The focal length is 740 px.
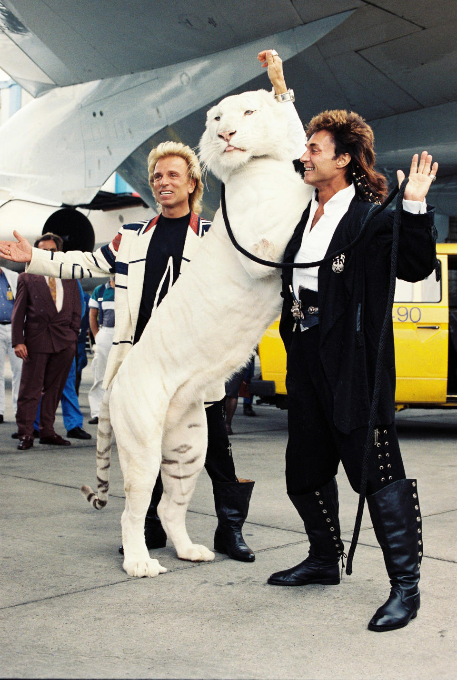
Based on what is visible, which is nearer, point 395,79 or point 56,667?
point 56,667

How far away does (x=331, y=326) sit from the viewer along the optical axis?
2.51 m

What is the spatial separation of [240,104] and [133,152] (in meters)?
6.91

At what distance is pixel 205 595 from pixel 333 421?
34.4 inches

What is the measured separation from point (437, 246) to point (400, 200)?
502 cm

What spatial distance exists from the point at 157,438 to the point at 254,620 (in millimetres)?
787

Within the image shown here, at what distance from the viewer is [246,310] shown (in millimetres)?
2773

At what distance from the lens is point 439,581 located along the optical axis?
299cm

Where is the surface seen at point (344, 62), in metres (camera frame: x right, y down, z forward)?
(1.28, -3.07, 8.14)

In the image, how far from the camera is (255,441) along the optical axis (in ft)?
23.3

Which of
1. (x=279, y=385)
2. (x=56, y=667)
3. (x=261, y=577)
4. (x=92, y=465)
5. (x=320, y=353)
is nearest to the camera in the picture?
(x=56, y=667)

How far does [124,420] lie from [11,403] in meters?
7.77

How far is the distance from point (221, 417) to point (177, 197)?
3.38 ft

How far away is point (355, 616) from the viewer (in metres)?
2.60

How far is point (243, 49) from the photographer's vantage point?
8.43 meters

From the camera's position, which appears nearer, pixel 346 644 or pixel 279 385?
pixel 346 644

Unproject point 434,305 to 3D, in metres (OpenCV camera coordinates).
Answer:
(1.96, -0.33, 7.02)

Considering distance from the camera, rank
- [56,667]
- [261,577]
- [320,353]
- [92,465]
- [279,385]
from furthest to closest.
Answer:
[279,385]
[92,465]
[261,577]
[320,353]
[56,667]

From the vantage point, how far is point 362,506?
2527mm

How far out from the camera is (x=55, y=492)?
4.70 m

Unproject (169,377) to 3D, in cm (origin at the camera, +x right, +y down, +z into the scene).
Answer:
(-24, 15, 294)

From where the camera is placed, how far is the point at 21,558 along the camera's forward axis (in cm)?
328

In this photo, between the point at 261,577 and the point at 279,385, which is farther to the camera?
the point at 279,385
